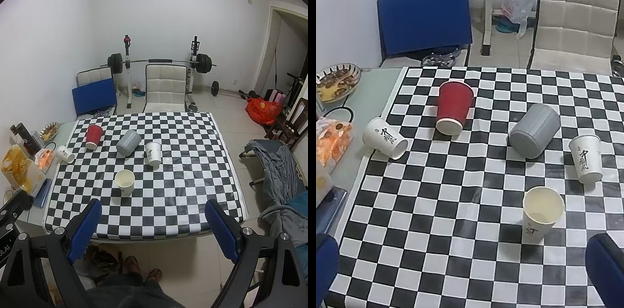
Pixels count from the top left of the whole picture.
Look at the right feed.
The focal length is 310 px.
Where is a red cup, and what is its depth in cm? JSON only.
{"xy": [453, 107], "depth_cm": 70.9}
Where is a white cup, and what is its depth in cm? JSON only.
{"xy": [385, 137], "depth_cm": 67.2}
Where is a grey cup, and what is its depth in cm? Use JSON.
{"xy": [534, 129], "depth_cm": 63.7}
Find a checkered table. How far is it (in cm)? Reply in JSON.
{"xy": [459, 257], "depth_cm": 54.8}
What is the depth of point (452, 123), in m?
0.698
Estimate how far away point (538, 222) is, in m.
0.494
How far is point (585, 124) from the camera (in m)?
0.736
